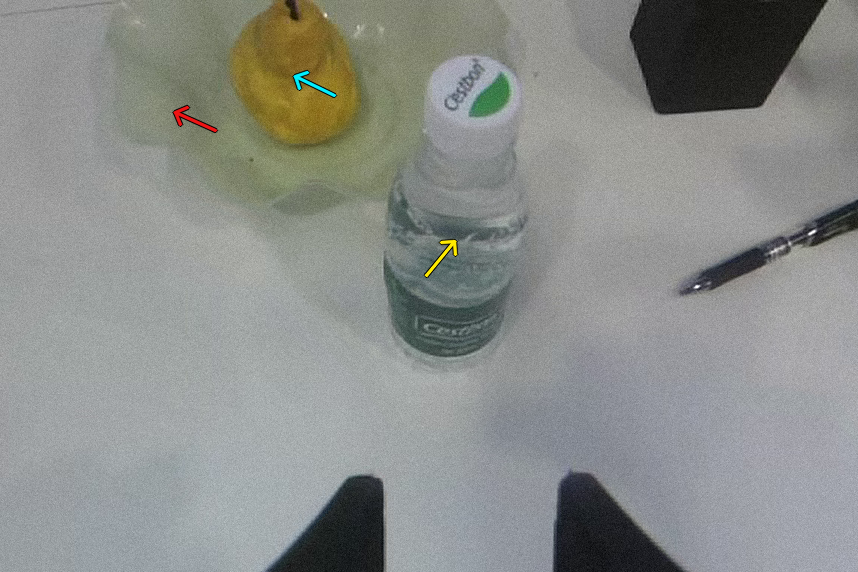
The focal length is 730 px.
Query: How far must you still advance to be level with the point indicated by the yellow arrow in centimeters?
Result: 17.0 cm.
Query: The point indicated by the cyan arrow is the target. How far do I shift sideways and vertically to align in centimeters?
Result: Left 9.0 cm, up 6.0 cm.
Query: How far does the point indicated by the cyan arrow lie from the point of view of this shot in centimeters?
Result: 38.9 cm.
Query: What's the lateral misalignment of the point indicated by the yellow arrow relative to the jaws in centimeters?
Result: Left 0.5 cm.
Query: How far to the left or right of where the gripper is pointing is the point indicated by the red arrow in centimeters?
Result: Left 16.0 cm.
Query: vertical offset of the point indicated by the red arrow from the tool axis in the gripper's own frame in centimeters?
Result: Up 4.0 cm.
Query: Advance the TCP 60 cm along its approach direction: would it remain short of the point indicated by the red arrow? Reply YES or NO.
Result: NO.
